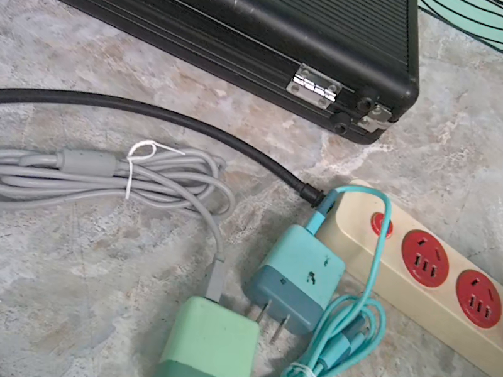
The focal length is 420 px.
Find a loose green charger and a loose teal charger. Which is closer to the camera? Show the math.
Loose green charger: pixel (210, 369), depth ≈ 19.7 cm
Loose teal charger: pixel (300, 277), depth ≈ 23.5 cm
Comparison: 19.7 < 23.5
Answer: loose green charger
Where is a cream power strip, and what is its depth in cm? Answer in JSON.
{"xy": [439, 296], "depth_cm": 27.0}
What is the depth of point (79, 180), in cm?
23.2
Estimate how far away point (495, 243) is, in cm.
35.7
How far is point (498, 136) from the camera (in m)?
0.423
